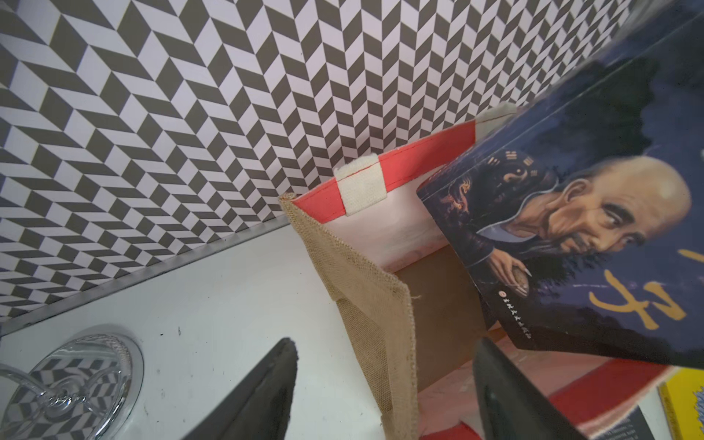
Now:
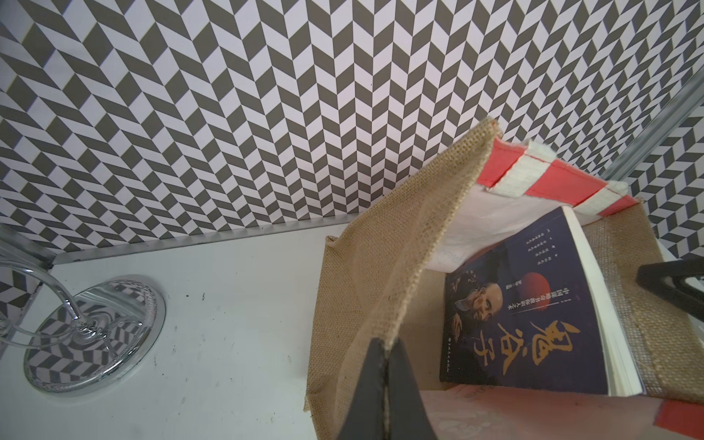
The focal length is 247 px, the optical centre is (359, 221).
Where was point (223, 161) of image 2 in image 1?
[152, 182]
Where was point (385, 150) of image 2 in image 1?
[337, 126]
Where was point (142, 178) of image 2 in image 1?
[62, 223]
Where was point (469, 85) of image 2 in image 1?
[415, 31]
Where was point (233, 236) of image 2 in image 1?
[196, 256]
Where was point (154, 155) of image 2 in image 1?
[66, 195]
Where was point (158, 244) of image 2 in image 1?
[115, 284]
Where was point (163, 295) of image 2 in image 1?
[134, 340]
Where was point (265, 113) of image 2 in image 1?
[183, 118]
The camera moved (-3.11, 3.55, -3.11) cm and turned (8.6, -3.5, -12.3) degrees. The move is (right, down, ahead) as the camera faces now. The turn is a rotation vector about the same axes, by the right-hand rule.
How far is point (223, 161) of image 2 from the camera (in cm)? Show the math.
Match in image 1: (152, 182)
Lens distortion: small
Without the rotation = (152, 182) rotated by (-8.6, 3.5, 12.3) degrees = (189, 182)
Shift in x = 189 - 223 = -34 px
Pixels from centre = 189 - 359 = -170 px
Depth = (focal length * move right - pixels from centre * move ahead) / shift = (247 * (-3.11) - (-170) * (-3.11)) / (-34) = (-768.17 - 528.7) / (-34) = -1296.87 / (-34) = 38.1 cm
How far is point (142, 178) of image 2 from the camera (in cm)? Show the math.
Match in image 1: (62, 223)
Lens distortion: small
Without the rotation = (62, 223) rotated by (-8.6, 3.5, 12.3) degrees = (100, 201)
Shift in x = 100 - 142 = -42 px
Pixels from centre = 100 - 359 = -259 px
Depth = (focal length * move right - pixels from centre * move ahead) / shift = (247 * (-3.11) - (-259) * (-3.11)) / (-42) = (-768.17 - 805.49) / (-42) = -1573.66 / (-42) = 37.5 cm
